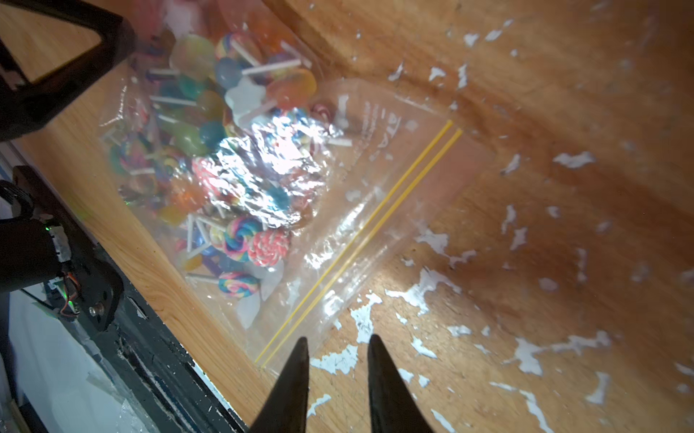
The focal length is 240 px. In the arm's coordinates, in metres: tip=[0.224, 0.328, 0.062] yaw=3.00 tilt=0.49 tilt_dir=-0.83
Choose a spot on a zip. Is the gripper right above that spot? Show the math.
Zip: at (377, 226)
Spot straight below the gripper: (373, 292)
Gap right in the picture ≈ 0.001 m
Gap up in the picture ≈ 0.036 m
Picture right, in the arm's axes = (cos(yaw), sin(yaw)) = (cos(3.00), sin(3.00)) = (-0.990, 0.141)
Picture up, in the arm's axes = (-sin(yaw), cos(yaw)) = (-0.141, -0.990)
Move = gap right × picture right + gap up × picture up = 0.001 × (-0.990, 0.141) + 0.036 × (-0.141, -0.990) = (-0.006, -0.035) m
Goal = tip + move = (0.224, 0.328) + (-0.006, -0.035) = (0.218, 0.293) m
Distance to move = √((-0.006)² + (-0.035)²) = 0.036 m
Lined up (within 0.02 m)? 0.036 ≥ 0.02, so no
